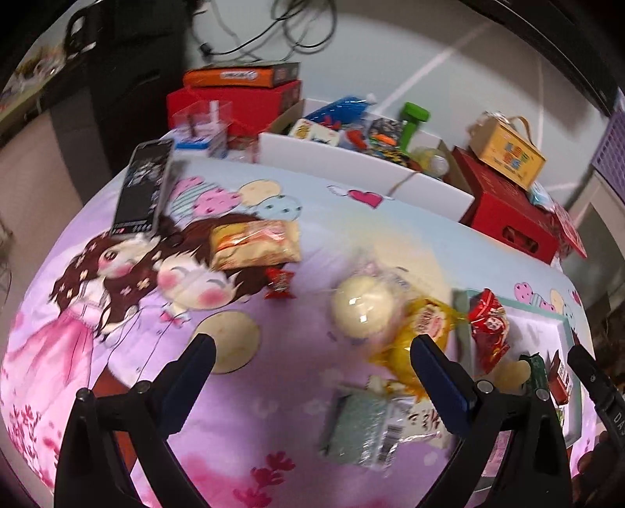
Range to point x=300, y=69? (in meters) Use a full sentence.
The camera sees point x=300, y=69 at a depth of 0.488 meters.
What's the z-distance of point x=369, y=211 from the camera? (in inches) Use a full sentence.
From the lens, point x=369, y=211 is about 12.9 inches away.
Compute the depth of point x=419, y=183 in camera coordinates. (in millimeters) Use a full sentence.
Seen from the camera, point x=419, y=183 lies at a depth of 366 millimeters.
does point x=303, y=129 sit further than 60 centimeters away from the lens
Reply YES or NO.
NO.
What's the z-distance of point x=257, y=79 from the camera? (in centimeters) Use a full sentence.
Relative to the camera, point x=257, y=79 sits at a depth of 38.5 centimeters.
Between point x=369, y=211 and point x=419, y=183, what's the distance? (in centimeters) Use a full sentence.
Between point x=369, y=211 and point x=419, y=183, the distance is 12.9 centimeters.
